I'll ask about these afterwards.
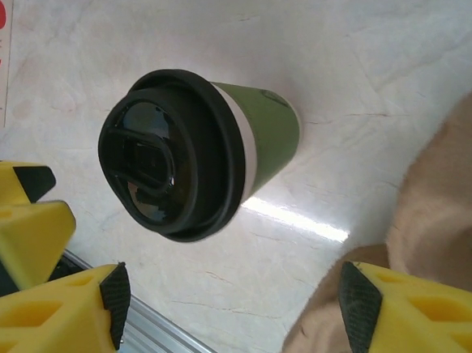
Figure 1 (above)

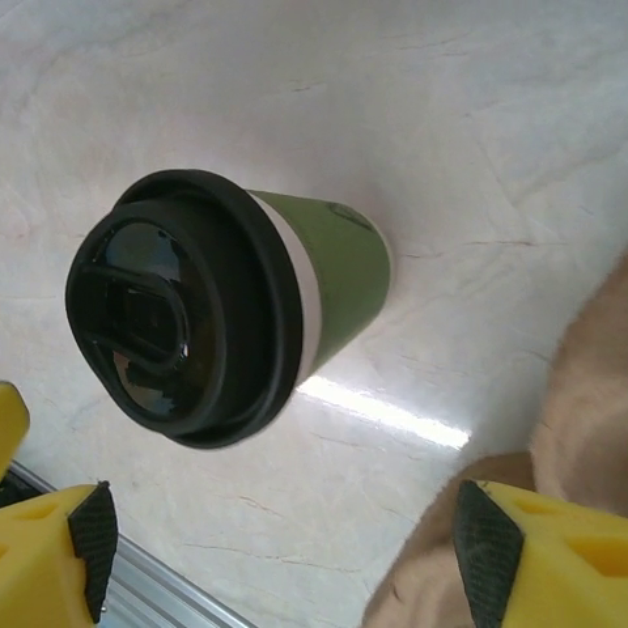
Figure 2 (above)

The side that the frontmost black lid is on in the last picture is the left.
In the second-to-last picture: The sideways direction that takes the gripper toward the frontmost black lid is left.
